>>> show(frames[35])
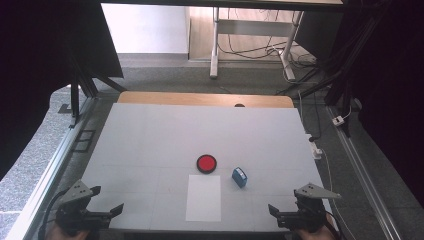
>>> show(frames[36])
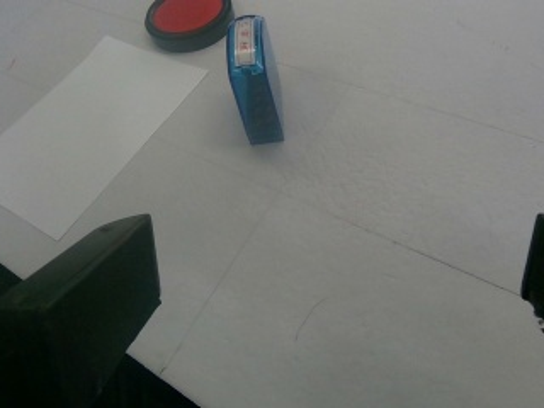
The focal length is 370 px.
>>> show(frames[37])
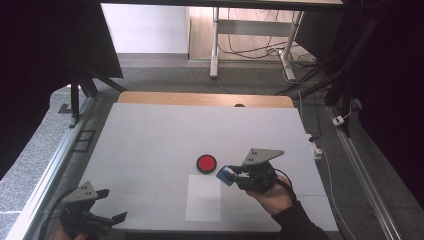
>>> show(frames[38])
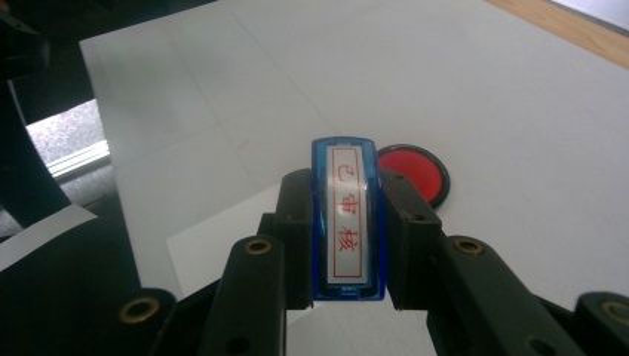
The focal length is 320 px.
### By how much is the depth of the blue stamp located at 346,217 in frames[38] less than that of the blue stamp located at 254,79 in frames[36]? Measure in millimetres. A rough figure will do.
104 millimetres

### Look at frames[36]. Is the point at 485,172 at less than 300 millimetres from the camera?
yes

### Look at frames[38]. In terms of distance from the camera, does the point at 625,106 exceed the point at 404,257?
yes

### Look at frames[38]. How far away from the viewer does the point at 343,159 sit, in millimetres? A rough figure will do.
approx. 91 millimetres

